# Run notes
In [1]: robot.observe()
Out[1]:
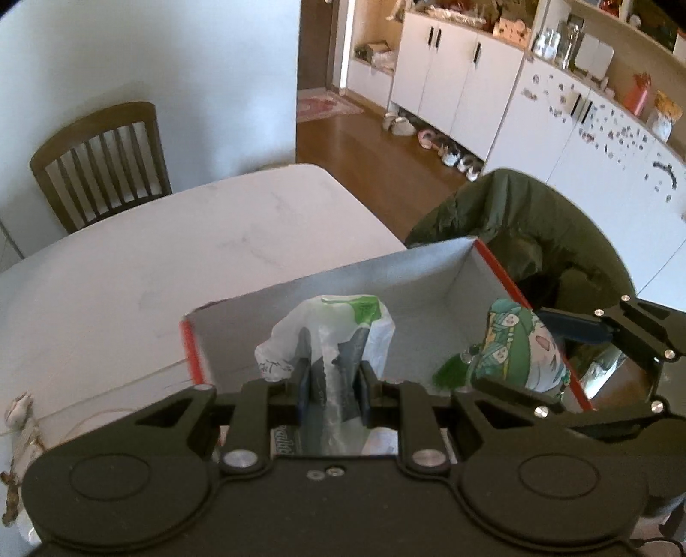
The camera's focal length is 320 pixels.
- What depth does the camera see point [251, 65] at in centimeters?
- Roughly 88.3 centimeters.
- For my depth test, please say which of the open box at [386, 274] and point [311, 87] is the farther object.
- Point [311, 87].
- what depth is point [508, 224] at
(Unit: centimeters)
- Roughly 59.3 centimeters.
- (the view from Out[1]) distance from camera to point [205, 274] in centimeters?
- Roughly 36.9 centimeters.
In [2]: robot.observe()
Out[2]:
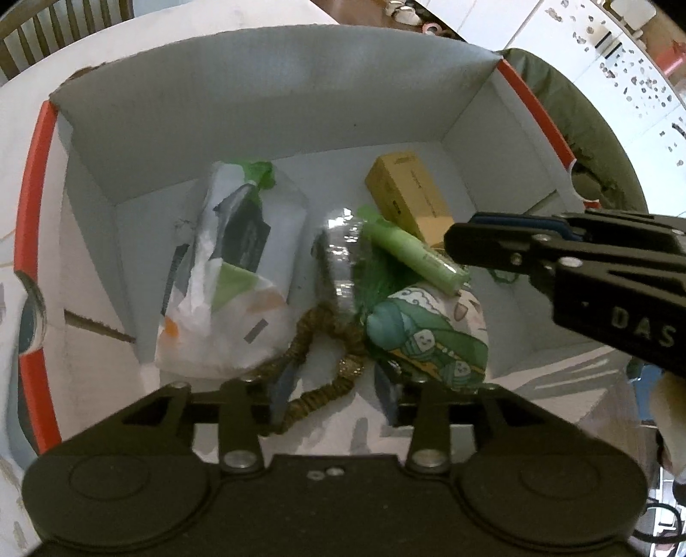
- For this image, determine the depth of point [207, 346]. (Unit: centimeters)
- Roughly 13.4 centimeters.
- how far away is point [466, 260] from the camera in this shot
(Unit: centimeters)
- Roughly 12.5 centimeters.
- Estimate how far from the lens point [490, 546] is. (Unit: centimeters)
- Roughly 3.5 centimeters.
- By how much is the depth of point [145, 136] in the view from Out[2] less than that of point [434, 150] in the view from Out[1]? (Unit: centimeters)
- 193.1 centimeters.
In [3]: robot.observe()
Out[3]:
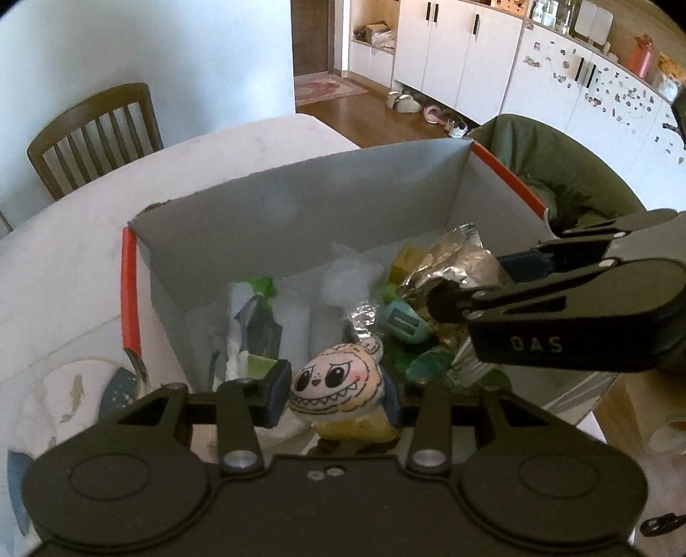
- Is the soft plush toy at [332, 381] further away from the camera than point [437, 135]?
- No.
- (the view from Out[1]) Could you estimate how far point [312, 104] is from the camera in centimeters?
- Roughly 234.4 centimeters.
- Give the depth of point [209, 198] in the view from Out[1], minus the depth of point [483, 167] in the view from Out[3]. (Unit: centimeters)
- 21.8 centimeters.
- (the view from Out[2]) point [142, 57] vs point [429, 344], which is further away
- Point [429, 344].
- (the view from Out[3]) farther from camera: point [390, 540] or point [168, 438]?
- Point [168, 438].
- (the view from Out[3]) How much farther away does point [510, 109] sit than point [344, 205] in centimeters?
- Roughly 114.2 centimeters.
